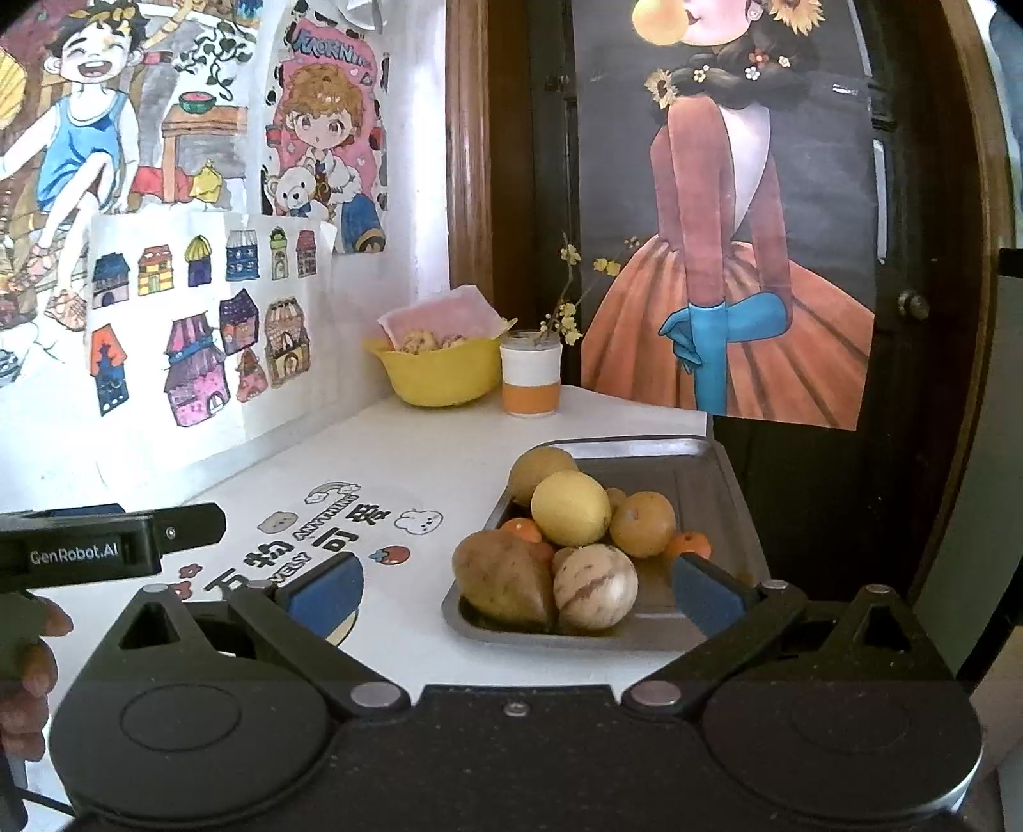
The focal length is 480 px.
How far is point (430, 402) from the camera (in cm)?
66.1
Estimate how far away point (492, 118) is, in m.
0.667
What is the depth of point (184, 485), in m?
0.417
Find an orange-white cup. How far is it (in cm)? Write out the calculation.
Position in the image: (531, 359)
Edge pixels: (531, 331), (531, 416)
Apparent size = 416 − 331 = 85 px
Actual size ≈ 11.3 cm
Distance = focal length × actual size ÷ apparent size = 480 × 11.3 ÷ 85 = 63.8 cm
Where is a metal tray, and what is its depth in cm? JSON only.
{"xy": [690, 469], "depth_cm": 44.6}
